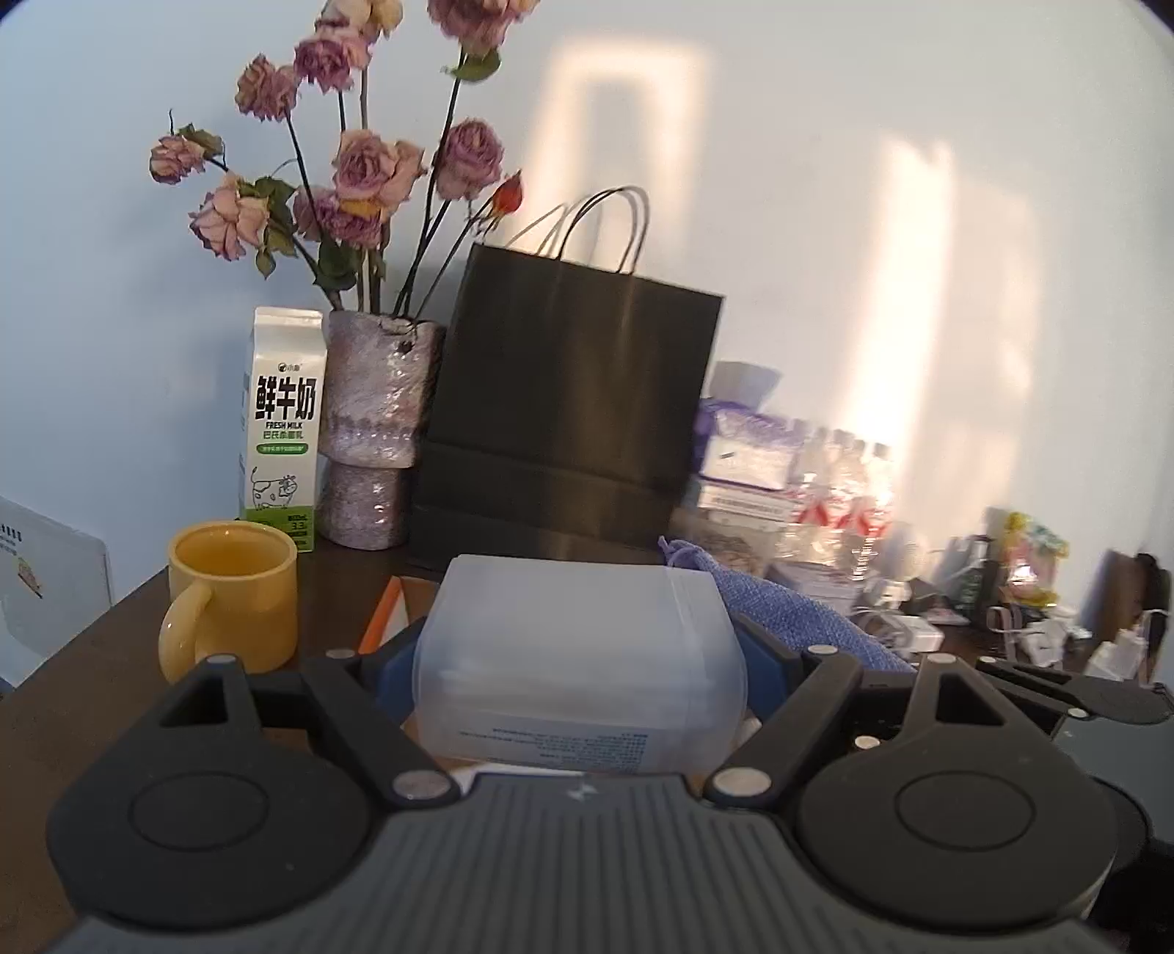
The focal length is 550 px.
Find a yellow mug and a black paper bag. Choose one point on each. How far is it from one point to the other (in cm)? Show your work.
Yellow mug: at (235, 588), depth ≈ 28.2 cm
Black paper bag: at (573, 397), depth ≈ 52.1 cm
Gap across the image ≈ 25.1 cm
Depth gap = 52.1 − 28.2 = 23.9 cm
Distance = √(gap across the image² + depth gap²) = √(25.1² + 23.9²) = 34.7 cm
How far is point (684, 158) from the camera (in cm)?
55.8
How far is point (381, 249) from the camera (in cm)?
43.1
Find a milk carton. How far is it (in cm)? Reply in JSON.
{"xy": [283, 426], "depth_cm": 44.8}
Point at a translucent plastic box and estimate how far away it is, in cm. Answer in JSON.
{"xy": [577, 654], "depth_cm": 12.1}
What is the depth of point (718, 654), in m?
0.124
